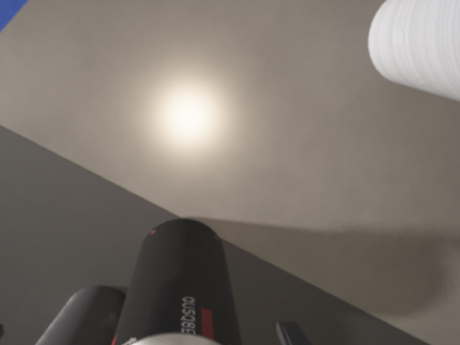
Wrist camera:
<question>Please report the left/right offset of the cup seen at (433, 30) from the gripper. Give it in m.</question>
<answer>0.128 m to the right</answer>
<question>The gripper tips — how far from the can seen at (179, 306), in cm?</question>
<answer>about 3.0 cm</answer>
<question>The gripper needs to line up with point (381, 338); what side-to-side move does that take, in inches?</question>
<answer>7.2 in to the right</answer>
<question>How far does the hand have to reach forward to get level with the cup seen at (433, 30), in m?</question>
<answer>about 0.046 m</answer>
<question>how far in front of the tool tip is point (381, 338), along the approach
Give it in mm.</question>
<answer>about 129 mm</answer>
